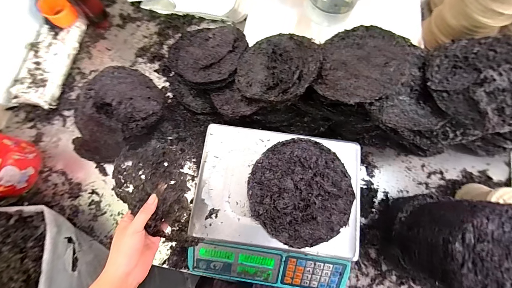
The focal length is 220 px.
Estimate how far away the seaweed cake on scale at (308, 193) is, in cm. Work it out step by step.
Opposite edges: (301, 137), (301, 248)
Real span ≈ 21.6 cm
Span in pixels = 248 - 137 = 111 px
Distance from the camera = focal length * real span / span in pixels = 220 * 21.6 / 111 = 42.8 cm
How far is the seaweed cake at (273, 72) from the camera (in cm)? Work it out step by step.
Opposite edges: (237, 67), (318, 67)
Real span ≈ 19.4 cm
Span in pixels = 318 - 237 = 81 px
Distance from the camera = focal length * real span / span in pixels = 220 * 19.4 / 81 = 52.7 cm
